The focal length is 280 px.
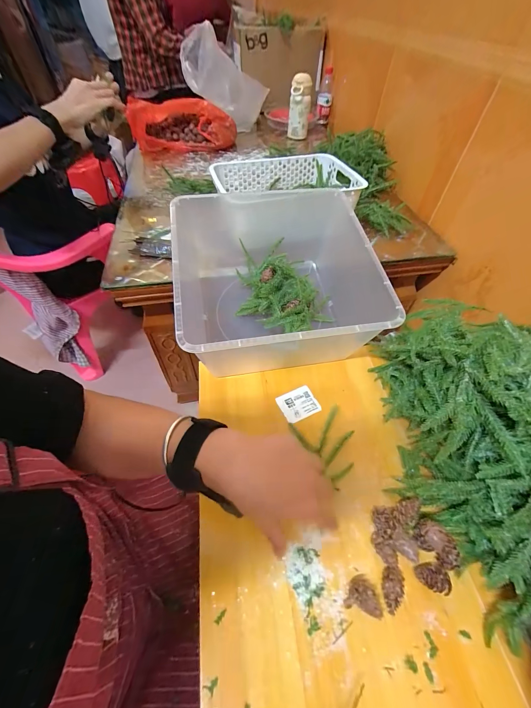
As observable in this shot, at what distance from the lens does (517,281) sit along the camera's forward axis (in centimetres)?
72.6

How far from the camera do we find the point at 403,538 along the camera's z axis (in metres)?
0.321

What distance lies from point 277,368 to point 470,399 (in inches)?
10.53

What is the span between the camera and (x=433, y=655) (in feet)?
0.917

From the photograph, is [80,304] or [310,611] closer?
[310,611]

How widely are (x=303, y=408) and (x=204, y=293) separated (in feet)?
1.024

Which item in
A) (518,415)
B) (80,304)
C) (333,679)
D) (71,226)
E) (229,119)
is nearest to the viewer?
(333,679)

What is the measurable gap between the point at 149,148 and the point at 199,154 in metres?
0.192

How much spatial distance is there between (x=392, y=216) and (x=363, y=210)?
2.90 inches

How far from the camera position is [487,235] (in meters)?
0.721

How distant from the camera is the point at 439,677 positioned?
0.888 feet

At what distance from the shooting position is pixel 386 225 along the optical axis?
2.373 ft

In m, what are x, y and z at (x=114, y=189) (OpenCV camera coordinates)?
(-0.710, -0.776, 1.338)

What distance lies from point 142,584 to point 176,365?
53.7 centimetres

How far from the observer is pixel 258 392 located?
456mm

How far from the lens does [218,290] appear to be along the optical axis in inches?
22.94

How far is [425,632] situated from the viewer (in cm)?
29.0

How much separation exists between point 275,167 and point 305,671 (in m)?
0.891

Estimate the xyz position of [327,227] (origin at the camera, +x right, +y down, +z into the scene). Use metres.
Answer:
(0.136, -0.279, 0.624)

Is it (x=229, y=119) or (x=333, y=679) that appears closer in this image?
(x=333, y=679)

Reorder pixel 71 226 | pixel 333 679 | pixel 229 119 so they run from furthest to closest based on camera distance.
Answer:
1. pixel 229 119
2. pixel 71 226
3. pixel 333 679

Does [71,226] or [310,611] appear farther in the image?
[71,226]

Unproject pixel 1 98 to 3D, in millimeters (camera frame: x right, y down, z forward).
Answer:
(-579, -561, 622)
